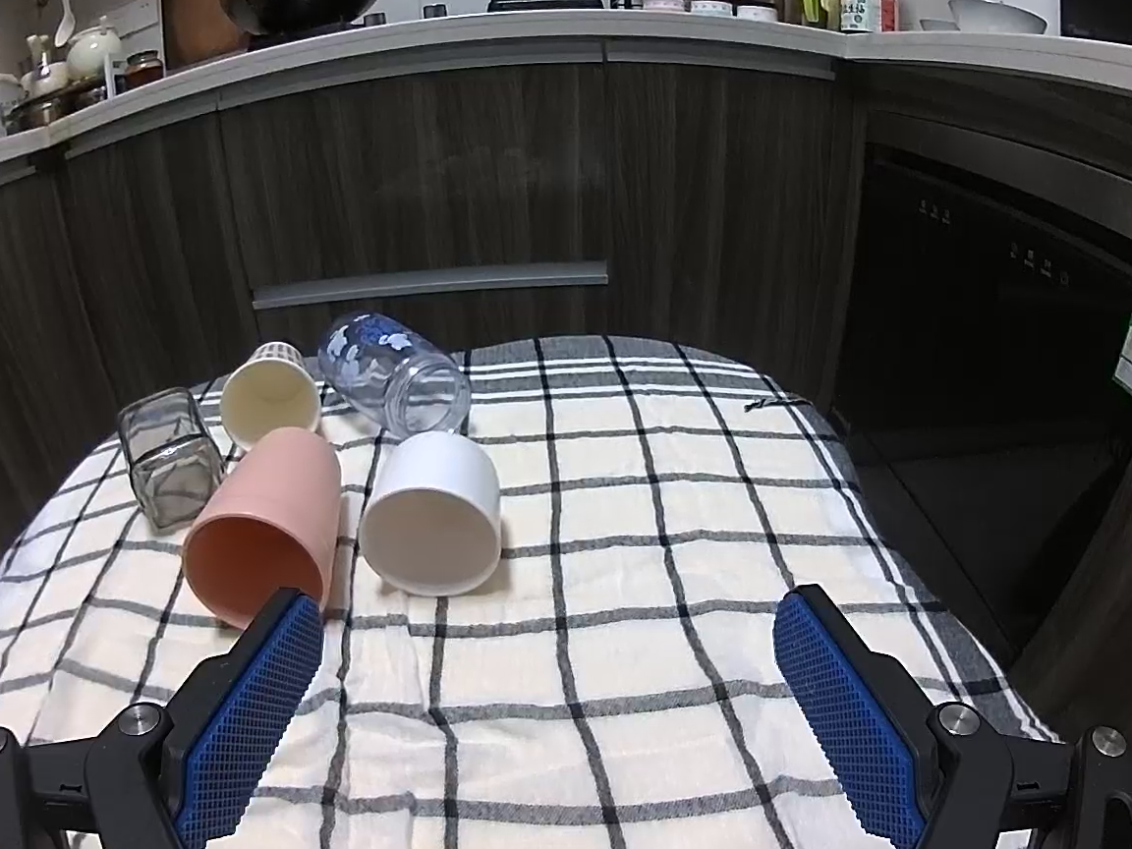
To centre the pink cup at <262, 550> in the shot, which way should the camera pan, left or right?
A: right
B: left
B

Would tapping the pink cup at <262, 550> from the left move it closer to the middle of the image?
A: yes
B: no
A

